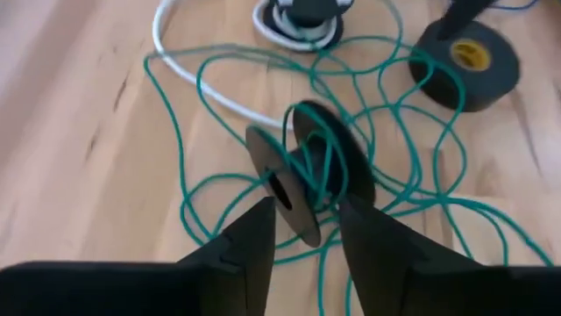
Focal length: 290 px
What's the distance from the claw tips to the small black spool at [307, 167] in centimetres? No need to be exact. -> The fingertips are 3 cm from the small black spool at [307, 167].
